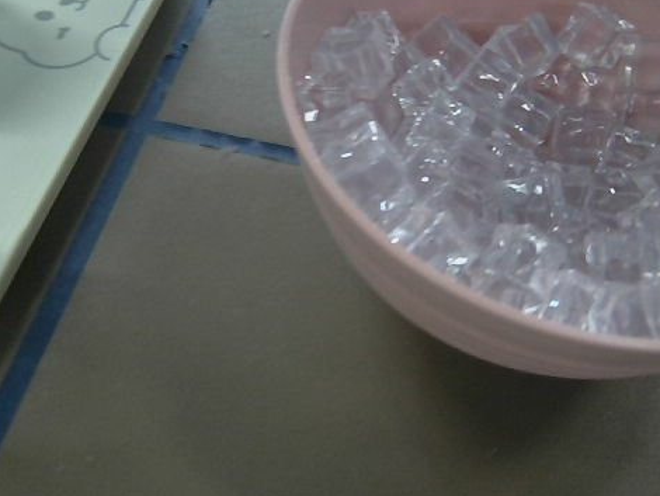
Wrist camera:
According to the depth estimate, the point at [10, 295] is 27 cm from the camera.
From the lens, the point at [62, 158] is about 29 cm away.
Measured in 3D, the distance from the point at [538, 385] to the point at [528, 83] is 12 cm.
